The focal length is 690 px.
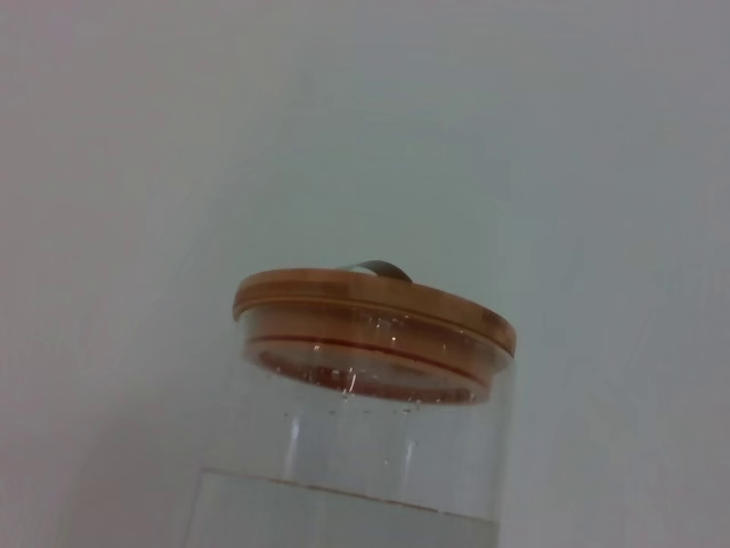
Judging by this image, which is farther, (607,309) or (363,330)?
(607,309)

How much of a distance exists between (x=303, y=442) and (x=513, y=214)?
0.268 meters

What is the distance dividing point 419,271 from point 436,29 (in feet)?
0.633

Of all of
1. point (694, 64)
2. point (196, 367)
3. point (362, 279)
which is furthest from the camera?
point (694, 64)

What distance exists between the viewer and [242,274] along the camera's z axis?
0.458 m

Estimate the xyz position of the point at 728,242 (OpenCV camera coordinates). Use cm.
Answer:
(30.4, -2.9, 57.5)

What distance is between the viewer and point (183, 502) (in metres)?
0.420

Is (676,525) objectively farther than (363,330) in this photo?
Yes

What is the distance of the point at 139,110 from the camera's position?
461 millimetres

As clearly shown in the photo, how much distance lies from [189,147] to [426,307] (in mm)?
231

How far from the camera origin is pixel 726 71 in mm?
604

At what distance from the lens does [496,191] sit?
0.527 meters

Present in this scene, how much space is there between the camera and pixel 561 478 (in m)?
0.500

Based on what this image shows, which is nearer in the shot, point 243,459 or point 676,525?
point 243,459

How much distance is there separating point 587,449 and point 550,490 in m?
0.043

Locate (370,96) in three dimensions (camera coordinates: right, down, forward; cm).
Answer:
(0.9, -13.3, 51.2)

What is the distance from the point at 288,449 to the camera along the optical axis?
1.128 ft

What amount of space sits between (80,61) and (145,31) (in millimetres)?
48

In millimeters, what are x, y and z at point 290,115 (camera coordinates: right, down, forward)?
(-47, -114, 491)

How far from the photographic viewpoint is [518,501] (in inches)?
19.16

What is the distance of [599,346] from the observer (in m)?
0.528

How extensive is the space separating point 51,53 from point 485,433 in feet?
1.240

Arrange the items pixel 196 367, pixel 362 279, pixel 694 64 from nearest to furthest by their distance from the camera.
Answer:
pixel 362 279 < pixel 196 367 < pixel 694 64
